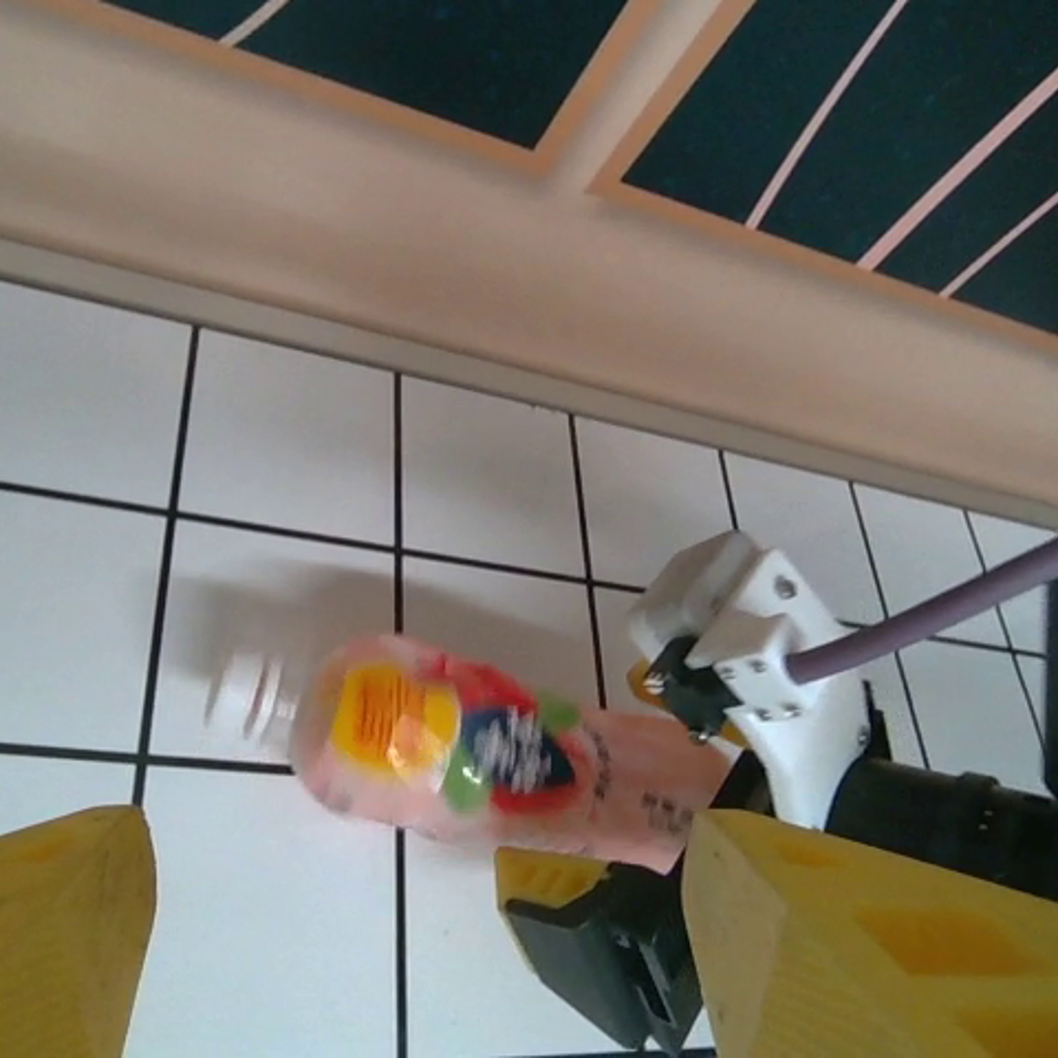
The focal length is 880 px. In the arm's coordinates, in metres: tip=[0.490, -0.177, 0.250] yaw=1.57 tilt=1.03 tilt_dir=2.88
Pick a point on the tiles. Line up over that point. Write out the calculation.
Tiles: pixel (14, 640)
Where the gripper would land: (125, 965)
Error right in the picture ≈ -0.056 m
Error up in the picture ≈ 0.105 m
Picture right, in the arm's axes = (cos(yaw), sin(yaw)) = (cos(1.57), sin(1.57)) = (0.001, 1.000)
Picture up, in the arm's axes = (-sin(yaw), cos(yaw)) = (-1.000, 0.001)
Move = error right × picture right + error up × picture up = -0.056 × (0.001, 1.000) + 0.105 × (-1.000, 0.001) = (-0.105, -0.056) m
Goal = tip + move = (0.490, -0.177) + (-0.105, -0.056) = (0.385, -0.233) m
Length of the move = √((-0.105)² + (-0.056)²) = 0.119 m
Already lined up (within 0.02 m)? 0.119 ≥ 0.02, so no
